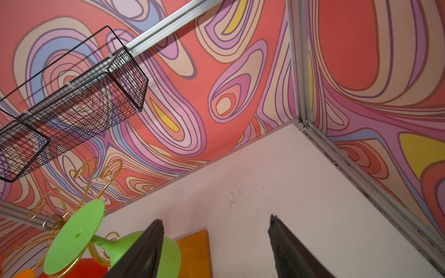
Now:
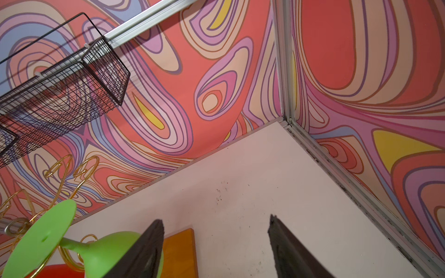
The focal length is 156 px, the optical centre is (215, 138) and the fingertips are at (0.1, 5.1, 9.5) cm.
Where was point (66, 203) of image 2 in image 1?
[94, 203]
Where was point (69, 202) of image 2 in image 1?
[98, 203]
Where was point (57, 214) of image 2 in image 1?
[88, 213]
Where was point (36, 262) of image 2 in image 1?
[72, 255]
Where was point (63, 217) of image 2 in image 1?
[93, 216]
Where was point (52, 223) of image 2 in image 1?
[84, 221]
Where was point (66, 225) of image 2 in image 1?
[97, 223]
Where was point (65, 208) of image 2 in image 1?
[94, 208]
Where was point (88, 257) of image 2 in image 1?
[114, 253]
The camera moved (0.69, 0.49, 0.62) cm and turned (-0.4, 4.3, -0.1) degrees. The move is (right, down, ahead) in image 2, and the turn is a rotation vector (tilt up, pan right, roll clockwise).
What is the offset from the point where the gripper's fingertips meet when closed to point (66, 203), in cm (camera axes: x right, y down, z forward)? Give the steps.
Same point in image 1: (94, 203)
Lens distortion: small
Without the rotation = (94, 203) rotated by (0.4, -4.3, 0.1) degrees = (74, 206)
Shift in x = 74 - 66 = 8 px, too small to triangulate
Estimated depth ~ 19.5 cm
Right of the camera ~ -18.7 cm
Down from the camera ~ 7.6 cm
From the fingertips = (right, down, depth) - fingertips = (-18.7, 7.6, 19.5) - (0.1, 5.1, 9.5) = (-18.8, 2.5, 10.0) cm
If I closed now, would that point be between the fingertips? no
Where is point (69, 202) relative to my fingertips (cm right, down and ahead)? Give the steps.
Same point in image 1: (98, 203)
Lens distortion: small
Without the rotation = (98, 203) rotated by (0.4, -4.3, 0.1) degrees = (79, 206)
Shift in x = 79 - 69 = 10 px
Pixels from centre = 79 - 215 = -136 px
Depth = (focal length * move right - pixels from centre * move ahead) / shift = (156 * 0.69 - (-136) * 0.62) / 10 = (107.64 - (-84.32)) / 10 = 191.96 / 10 = 19.2 cm
Right of the camera ~ -17.9 cm
Down from the camera ~ 7.4 cm
From the fingertips = (right, down, depth) - fingertips = (-17.9, 7.4, 19.2) - (0.1, 5.1, 9.5) = (-18.0, 2.3, 9.7) cm
If I closed now, would that point be between the fingertips? no
